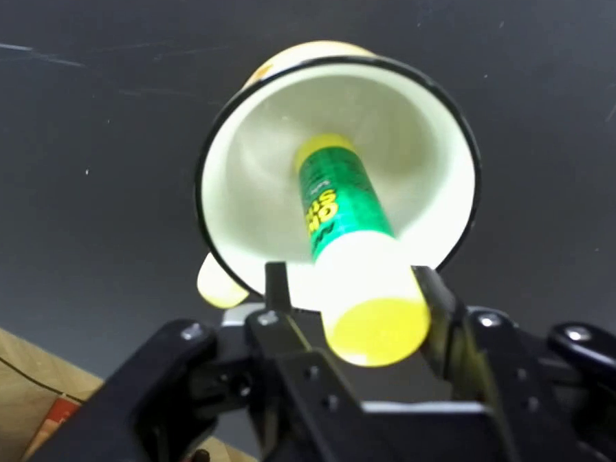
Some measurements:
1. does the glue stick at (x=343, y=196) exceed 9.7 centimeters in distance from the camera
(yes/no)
Yes.
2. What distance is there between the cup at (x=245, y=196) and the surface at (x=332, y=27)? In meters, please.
I'd say 0.088 meters.
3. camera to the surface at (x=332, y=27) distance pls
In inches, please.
It's roughly 9.0 inches from the lens.
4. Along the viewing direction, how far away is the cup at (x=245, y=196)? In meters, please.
The camera is 0.201 meters from the cup at (x=245, y=196).
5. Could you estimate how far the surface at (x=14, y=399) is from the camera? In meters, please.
Looks like 1.328 meters.
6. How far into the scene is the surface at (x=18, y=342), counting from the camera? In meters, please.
I'd estimate 1.235 meters.
